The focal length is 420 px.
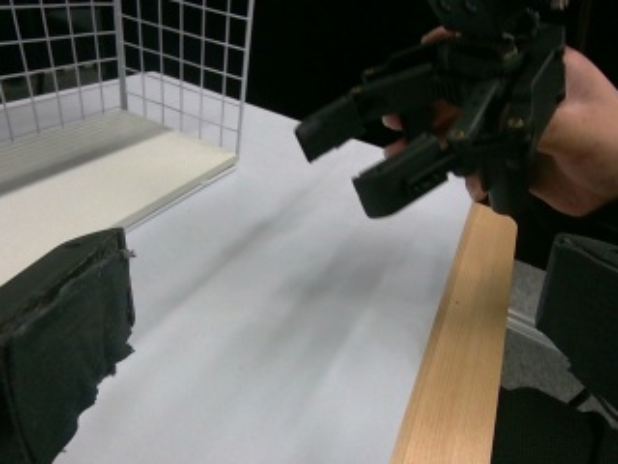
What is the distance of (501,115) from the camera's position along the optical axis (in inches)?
7.52

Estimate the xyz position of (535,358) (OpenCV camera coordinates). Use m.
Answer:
(0.618, 0.346, 1.158)

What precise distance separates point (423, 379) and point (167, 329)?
16.8 centimetres

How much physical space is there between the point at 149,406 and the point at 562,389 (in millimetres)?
1181

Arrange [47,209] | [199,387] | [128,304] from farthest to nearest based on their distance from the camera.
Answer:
[47,209]
[199,387]
[128,304]

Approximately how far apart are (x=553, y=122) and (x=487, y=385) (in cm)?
17.5

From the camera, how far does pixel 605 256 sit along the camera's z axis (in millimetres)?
79

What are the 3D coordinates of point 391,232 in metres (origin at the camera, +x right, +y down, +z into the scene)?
(0.074, 0.001, 0.384)

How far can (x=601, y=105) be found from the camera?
0.228 m

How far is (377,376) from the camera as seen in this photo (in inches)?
9.88

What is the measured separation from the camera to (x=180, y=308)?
0.263 m

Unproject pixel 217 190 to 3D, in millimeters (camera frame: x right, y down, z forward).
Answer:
(-86, -39, 388)

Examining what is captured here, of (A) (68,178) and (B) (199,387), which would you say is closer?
(B) (199,387)

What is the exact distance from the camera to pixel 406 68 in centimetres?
24.9

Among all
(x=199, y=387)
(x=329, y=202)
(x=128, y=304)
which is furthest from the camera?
(x=329, y=202)

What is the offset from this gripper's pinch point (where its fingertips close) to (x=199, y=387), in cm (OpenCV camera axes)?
(-6.4, 7.5, 10.7)

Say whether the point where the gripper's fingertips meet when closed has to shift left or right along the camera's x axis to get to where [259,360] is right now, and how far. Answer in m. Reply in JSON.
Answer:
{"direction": "left", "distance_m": 0.035}

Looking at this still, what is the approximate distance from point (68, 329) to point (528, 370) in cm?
126.9

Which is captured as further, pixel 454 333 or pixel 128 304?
pixel 454 333

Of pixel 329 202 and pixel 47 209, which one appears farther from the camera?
pixel 329 202

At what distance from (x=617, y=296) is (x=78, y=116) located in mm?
481

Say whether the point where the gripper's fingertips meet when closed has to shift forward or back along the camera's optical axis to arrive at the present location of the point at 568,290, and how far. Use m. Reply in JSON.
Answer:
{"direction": "back", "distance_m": 0.030}

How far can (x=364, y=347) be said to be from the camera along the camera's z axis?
10.54 inches

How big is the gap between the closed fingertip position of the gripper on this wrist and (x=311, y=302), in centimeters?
18.2

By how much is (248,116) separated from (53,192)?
0.291 m

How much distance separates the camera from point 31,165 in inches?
13.26

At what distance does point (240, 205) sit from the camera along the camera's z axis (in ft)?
1.231
